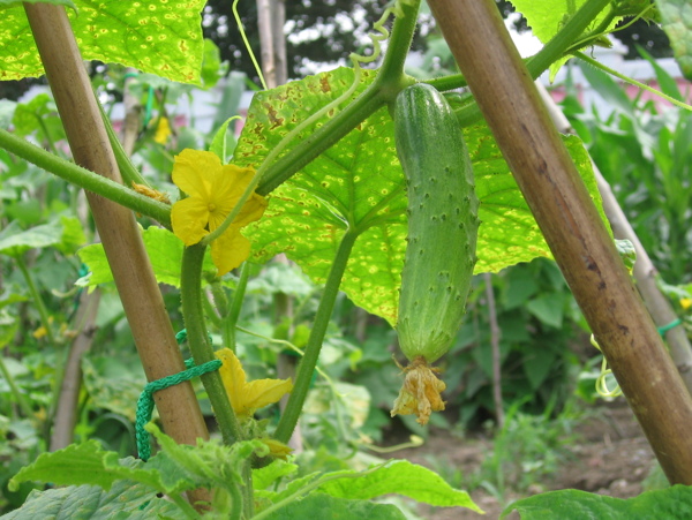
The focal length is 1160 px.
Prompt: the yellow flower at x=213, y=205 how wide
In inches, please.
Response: 2.0 inches

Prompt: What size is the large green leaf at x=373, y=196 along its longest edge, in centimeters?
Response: 18.2 centimeters

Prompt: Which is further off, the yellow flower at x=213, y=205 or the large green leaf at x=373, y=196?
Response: the large green leaf

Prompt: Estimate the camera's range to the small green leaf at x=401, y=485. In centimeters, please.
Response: 56.4 centimeters

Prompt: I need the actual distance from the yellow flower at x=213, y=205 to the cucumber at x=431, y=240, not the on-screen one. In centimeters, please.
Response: 9.3 centimeters

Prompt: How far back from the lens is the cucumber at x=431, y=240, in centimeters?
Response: 44.2 centimeters

